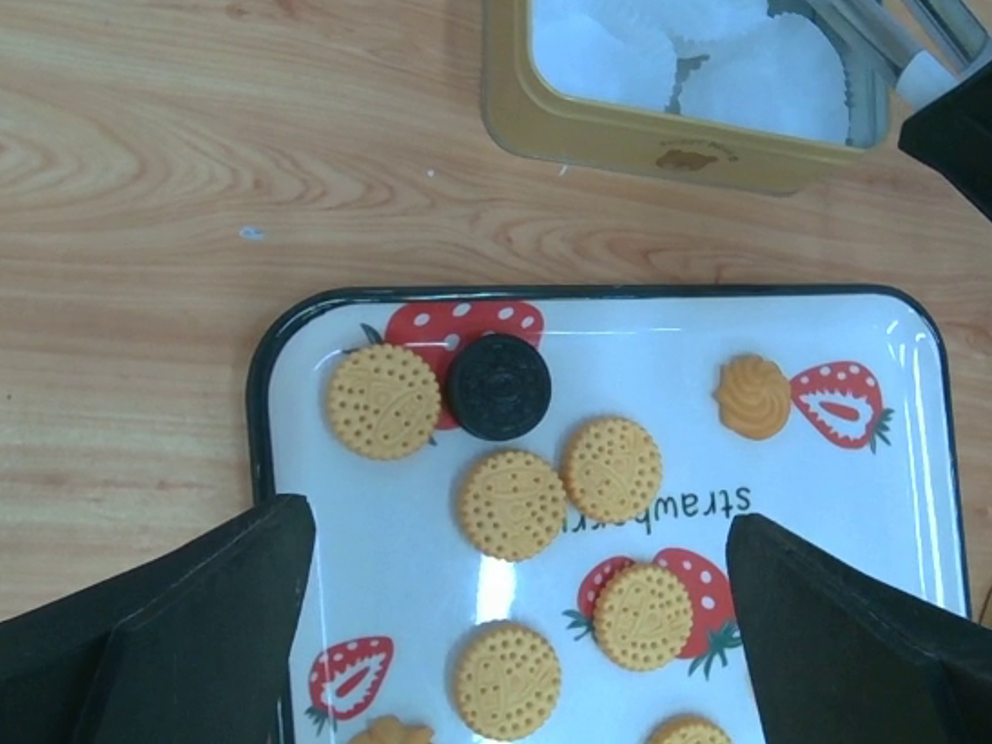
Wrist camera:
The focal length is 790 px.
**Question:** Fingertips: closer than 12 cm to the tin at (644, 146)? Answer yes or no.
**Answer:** No.

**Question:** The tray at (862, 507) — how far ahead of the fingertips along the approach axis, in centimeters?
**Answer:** 15.2 cm.

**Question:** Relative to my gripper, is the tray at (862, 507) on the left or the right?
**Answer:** Right.

